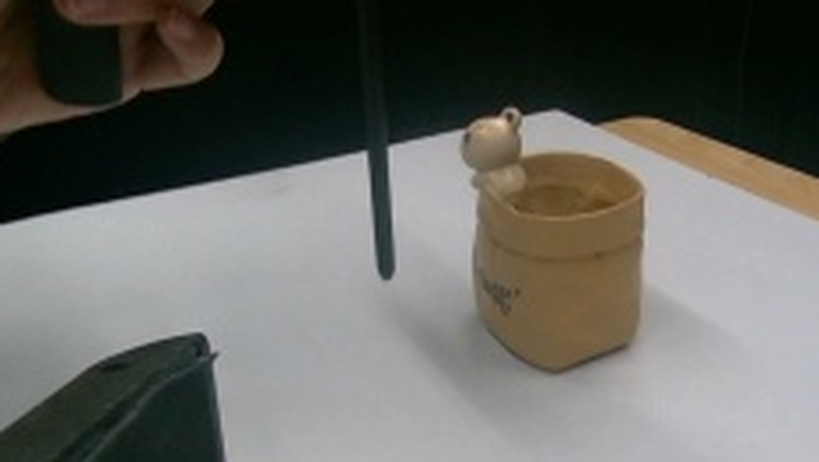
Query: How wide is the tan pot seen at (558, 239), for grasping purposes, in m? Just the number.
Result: 0.07
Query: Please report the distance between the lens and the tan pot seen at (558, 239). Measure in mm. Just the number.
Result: 308
